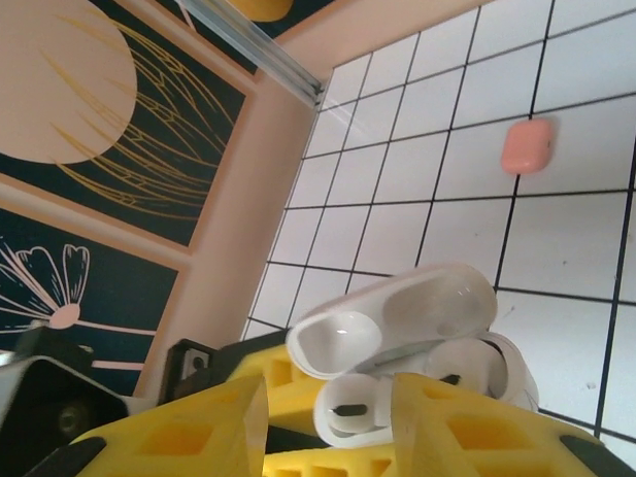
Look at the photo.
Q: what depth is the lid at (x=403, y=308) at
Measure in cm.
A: 10.7
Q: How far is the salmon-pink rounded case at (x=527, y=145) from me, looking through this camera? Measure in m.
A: 0.414
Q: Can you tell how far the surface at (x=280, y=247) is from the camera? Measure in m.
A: 0.694
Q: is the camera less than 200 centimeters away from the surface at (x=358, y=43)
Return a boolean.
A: true
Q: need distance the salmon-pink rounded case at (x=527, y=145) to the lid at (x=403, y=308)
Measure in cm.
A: 37.9
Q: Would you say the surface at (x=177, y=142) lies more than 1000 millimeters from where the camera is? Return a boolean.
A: false
